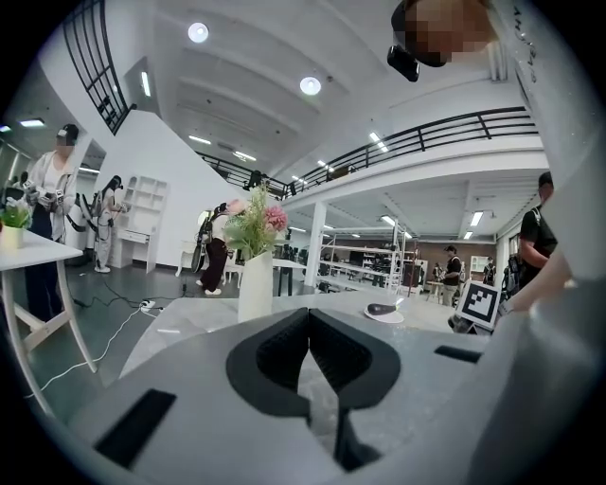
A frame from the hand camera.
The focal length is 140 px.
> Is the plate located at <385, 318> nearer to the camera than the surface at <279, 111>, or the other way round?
The plate located at <385, 318>
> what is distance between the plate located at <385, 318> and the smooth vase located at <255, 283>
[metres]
Roughly 0.464 metres
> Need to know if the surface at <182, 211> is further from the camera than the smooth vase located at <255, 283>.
Yes
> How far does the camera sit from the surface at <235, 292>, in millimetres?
Roughly 2318 millimetres
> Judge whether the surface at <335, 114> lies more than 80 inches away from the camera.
Yes
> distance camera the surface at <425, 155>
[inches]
Roughly 68.9 inches
